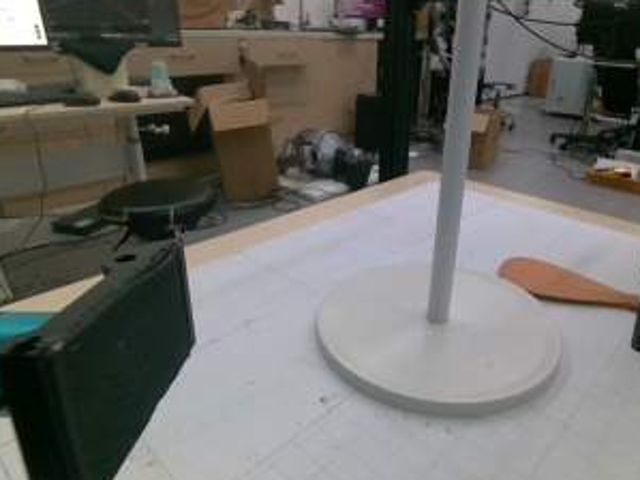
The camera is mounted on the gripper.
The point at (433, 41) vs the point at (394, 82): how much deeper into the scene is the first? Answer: Around 1.56 m.
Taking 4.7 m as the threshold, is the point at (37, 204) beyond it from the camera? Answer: No.
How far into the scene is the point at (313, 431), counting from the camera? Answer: Around 0.31 m.
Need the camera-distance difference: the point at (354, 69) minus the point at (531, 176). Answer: Around 0.45 m.
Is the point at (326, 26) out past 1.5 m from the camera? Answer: Yes.
